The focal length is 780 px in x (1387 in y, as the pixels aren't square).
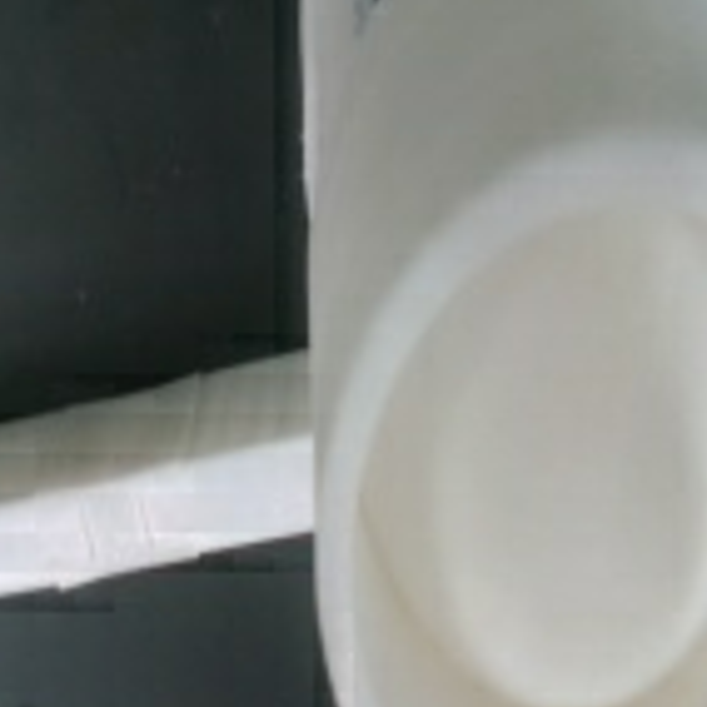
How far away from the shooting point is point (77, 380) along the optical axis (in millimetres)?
276

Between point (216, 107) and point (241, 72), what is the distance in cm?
1.1

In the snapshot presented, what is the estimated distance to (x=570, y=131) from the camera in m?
0.071

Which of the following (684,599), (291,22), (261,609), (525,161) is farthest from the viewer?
(261,609)

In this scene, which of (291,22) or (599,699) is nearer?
(599,699)

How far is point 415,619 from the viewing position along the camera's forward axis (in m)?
0.103

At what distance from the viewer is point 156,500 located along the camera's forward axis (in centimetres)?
24.8

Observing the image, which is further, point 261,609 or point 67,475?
point 261,609

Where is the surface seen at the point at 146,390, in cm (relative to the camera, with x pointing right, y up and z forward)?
(-7.3, -0.7, 27.4)

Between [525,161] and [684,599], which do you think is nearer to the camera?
[525,161]

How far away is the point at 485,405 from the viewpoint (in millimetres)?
96

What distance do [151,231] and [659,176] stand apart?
0.684 feet

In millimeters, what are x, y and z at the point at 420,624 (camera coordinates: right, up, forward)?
(9, -20, 103)

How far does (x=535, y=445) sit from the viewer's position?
9.8cm

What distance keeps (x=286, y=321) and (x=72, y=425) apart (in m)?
0.080

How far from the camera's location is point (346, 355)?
3.22 inches

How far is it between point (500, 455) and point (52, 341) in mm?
213

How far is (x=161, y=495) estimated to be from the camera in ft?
0.811

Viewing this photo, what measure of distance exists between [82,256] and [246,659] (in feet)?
0.366

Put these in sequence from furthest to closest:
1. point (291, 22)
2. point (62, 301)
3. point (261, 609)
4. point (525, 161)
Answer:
point (261, 609), point (62, 301), point (291, 22), point (525, 161)

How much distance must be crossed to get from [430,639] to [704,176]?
5.0cm

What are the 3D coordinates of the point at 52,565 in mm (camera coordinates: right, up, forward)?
(-101, -40, 259)

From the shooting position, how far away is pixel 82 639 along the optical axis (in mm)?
315
